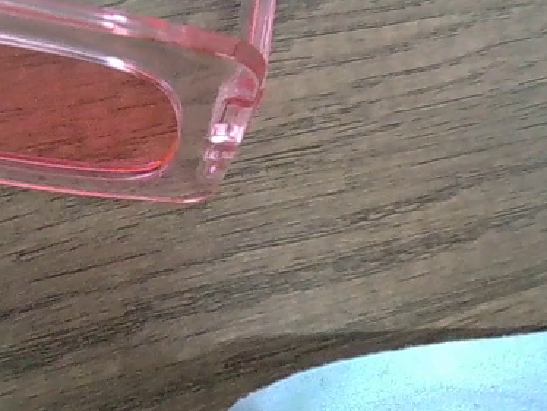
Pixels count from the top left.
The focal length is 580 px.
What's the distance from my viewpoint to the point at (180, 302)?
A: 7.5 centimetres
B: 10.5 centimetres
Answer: B
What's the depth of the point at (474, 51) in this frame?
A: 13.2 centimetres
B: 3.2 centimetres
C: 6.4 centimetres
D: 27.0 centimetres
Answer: A
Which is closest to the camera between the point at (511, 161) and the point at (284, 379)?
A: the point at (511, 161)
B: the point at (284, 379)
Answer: B
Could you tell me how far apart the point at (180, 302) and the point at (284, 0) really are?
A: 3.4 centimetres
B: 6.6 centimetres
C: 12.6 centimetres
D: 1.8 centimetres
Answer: B
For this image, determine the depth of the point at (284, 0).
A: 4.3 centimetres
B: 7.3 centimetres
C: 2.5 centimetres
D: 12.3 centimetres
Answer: D
